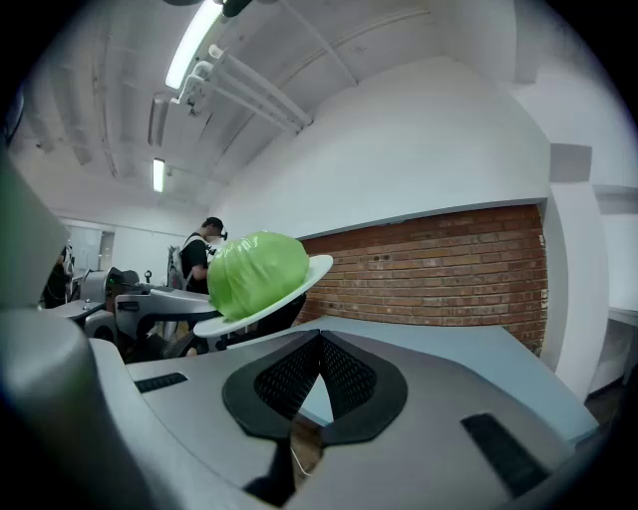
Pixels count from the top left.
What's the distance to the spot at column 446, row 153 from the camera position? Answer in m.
0.619m
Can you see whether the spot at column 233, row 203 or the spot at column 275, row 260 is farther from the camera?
The spot at column 233, row 203
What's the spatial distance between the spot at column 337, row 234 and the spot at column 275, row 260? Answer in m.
1.095m
